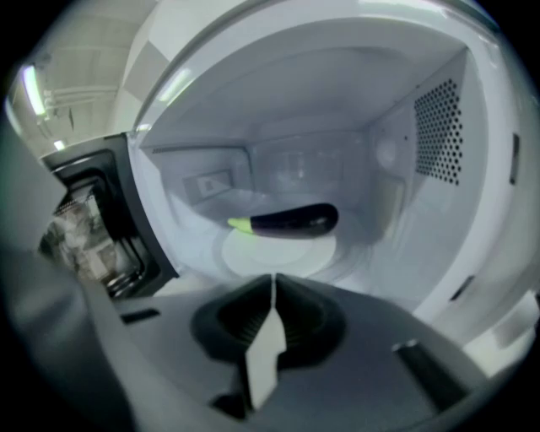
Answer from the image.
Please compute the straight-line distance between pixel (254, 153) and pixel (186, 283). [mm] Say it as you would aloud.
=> Three hundred twenty-four millimetres
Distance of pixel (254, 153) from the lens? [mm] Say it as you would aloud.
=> Three hundred thirteen millimetres
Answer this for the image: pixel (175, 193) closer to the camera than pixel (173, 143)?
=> No
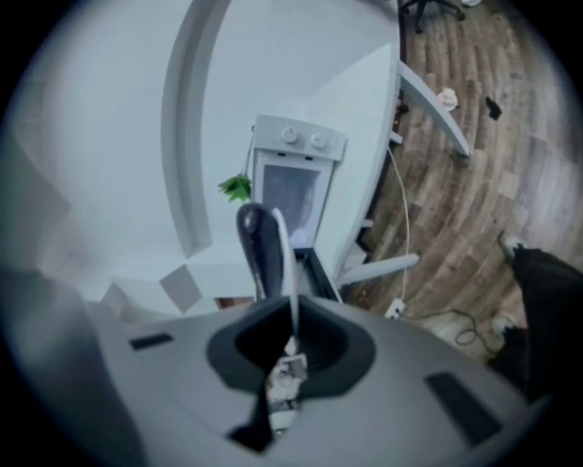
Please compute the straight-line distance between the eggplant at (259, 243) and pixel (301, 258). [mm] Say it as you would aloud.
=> Three hundred eighty-six millimetres
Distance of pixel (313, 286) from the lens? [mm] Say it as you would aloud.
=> Four hundred six millimetres
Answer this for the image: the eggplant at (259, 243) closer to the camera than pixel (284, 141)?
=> Yes
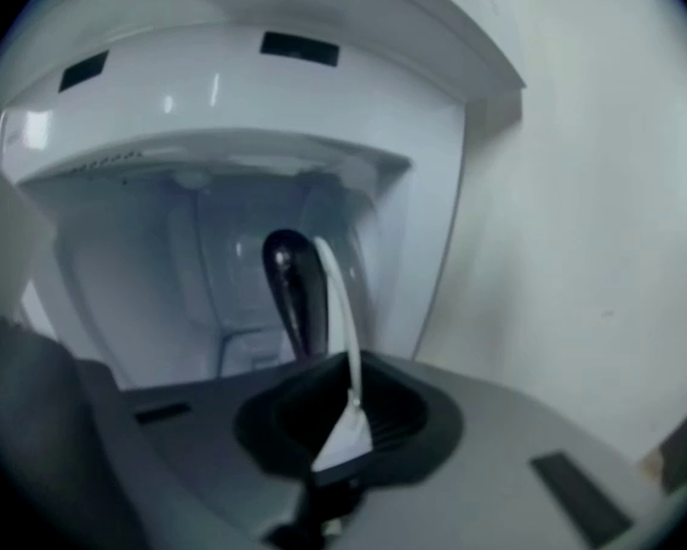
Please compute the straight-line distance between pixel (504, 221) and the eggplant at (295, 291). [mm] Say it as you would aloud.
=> One hundred thirty-six millimetres
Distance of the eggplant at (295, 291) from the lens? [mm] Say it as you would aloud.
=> One hundred thirty-one millimetres
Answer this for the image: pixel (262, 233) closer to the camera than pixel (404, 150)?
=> No
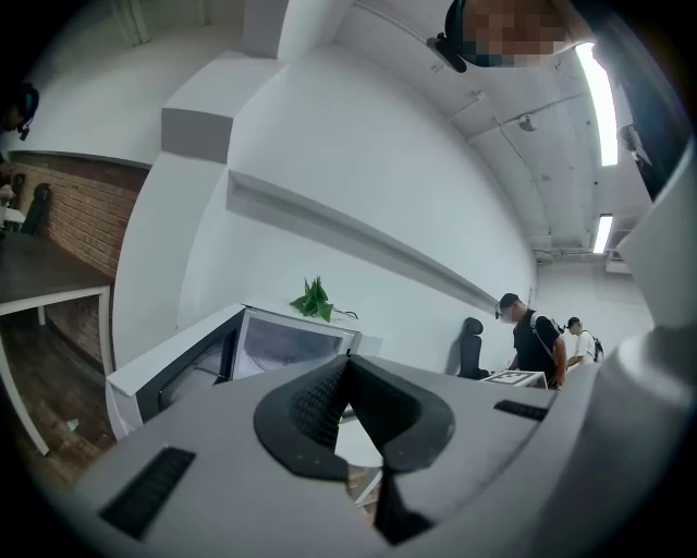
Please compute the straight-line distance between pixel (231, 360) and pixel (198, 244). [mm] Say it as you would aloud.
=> Five hundred twenty-six millimetres
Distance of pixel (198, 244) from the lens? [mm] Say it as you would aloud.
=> Five hundred forty-two millimetres
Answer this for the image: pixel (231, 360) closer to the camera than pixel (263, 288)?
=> Yes
